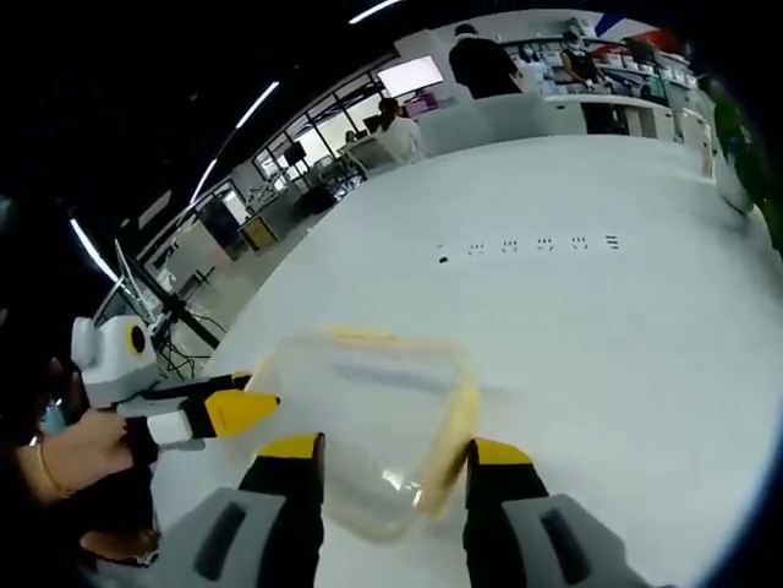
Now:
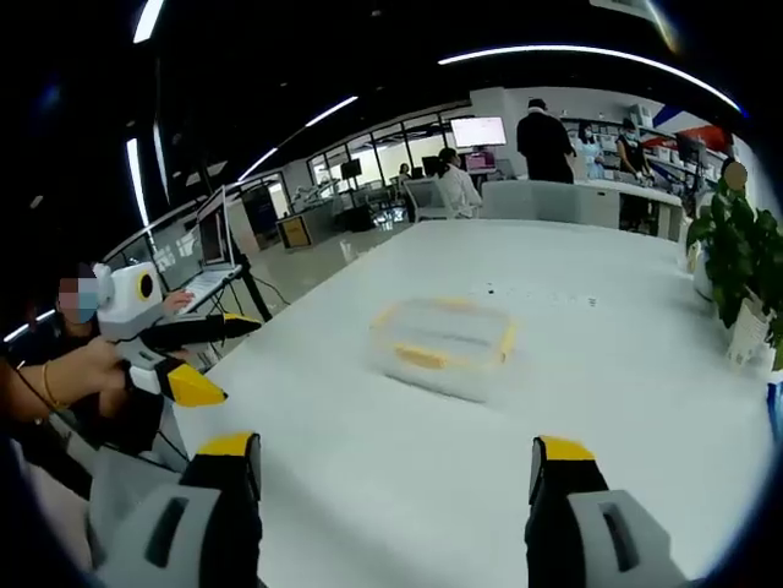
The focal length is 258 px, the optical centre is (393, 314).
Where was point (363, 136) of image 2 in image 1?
[300, 118]
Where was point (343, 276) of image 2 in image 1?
[272, 283]
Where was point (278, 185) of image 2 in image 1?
[231, 193]
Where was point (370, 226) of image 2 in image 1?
[331, 202]
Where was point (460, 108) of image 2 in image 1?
[389, 61]
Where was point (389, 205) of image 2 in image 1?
[345, 176]
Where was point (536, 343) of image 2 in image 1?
[534, 352]
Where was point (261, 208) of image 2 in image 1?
[221, 222]
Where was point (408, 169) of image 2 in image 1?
[353, 135]
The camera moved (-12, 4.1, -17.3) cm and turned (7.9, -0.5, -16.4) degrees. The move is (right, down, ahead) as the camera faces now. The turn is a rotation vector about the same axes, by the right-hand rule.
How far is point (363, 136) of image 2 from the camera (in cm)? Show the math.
Match in image 1: (300, 118)
Lens distortion: too large to triangulate
Estimated depth ≈ 499.3 cm
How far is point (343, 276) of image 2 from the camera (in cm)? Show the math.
Match in image 1: (272, 283)
Lens distortion: too large to triangulate
Estimated depth ≈ 77.4 cm
